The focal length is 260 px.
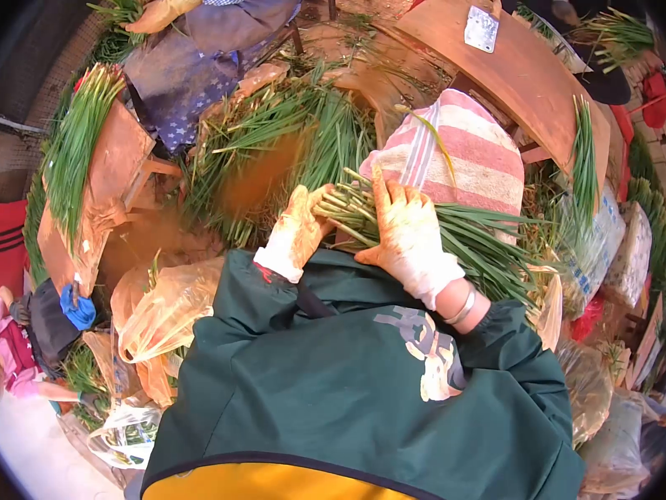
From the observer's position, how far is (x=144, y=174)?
59.1cm

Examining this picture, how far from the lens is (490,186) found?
0.334 m

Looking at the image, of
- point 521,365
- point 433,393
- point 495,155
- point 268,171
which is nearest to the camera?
point 433,393

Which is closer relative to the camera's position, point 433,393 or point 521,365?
point 433,393

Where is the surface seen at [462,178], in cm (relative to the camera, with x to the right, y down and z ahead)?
(19.4, -10.7, 33.9)

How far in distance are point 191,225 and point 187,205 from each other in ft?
0.245

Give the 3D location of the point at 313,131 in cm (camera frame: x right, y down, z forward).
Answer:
(-5.3, -33.2, 66.0)

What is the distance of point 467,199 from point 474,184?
0.087 feet

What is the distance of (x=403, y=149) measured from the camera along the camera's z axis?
351 millimetres

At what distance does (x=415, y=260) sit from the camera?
0.283 metres

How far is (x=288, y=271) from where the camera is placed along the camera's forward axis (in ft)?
1.043

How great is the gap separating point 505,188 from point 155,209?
42.22 inches

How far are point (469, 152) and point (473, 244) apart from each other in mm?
140

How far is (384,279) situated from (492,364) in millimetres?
187

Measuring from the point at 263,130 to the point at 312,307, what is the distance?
1.798ft

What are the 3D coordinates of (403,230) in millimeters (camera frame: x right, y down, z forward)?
(84, -23, 298)

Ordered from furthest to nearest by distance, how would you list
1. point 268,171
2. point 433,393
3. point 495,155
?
point 268,171 → point 495,155 → point 433,393

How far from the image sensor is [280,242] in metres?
0.309

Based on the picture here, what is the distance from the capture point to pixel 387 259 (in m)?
0.314

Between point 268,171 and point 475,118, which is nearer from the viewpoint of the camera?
point 475,118

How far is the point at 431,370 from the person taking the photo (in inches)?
8.17

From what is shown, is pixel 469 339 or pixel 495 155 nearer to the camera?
pixel 469 339

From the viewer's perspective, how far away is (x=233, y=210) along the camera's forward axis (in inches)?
29.23
